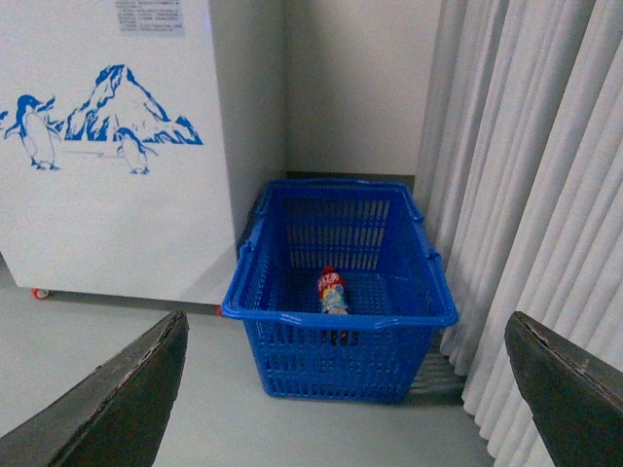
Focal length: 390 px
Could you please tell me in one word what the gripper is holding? Nothing
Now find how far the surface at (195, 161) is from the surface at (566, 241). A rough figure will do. 54 centimeters
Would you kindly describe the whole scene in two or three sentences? A blue slatted crate stands on a grey floor with a small red and white bottle-like item inside it. To the left is a large white panel with a blue drawing of penguins and mountains, and to the right hangs a pale pleated curtain. Two dark gripper fingers reach in from the lower corners of the view.
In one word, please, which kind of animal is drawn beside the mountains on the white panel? Penguins
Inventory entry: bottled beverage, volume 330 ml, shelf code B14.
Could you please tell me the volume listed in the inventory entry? 330 ml
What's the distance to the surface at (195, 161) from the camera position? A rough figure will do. 65 centimeters
